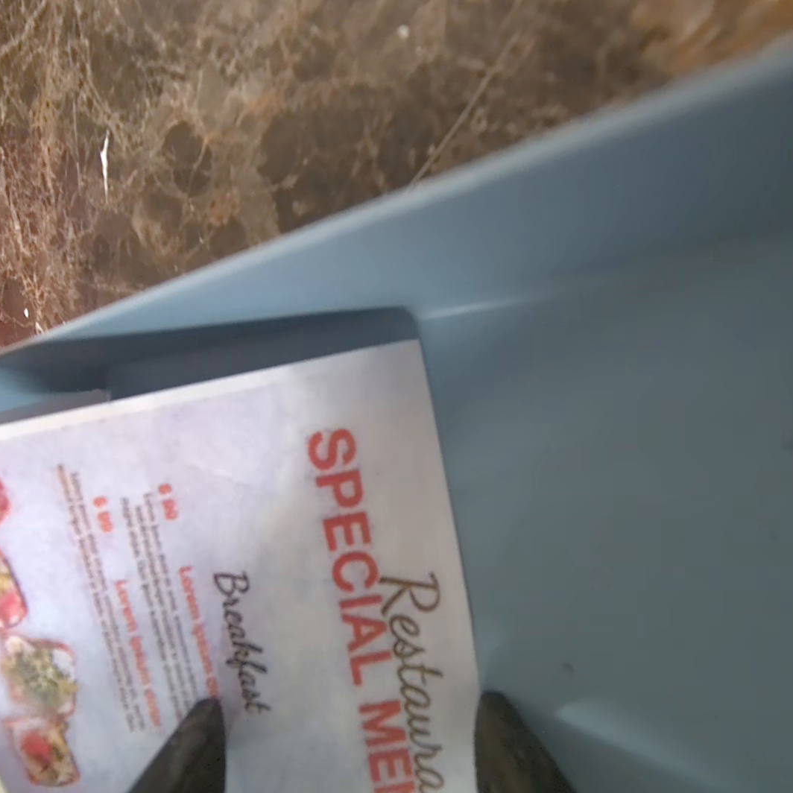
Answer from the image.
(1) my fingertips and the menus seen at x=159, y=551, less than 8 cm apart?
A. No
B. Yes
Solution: B
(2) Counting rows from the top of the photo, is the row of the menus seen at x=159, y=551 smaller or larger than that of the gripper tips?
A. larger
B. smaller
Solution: B
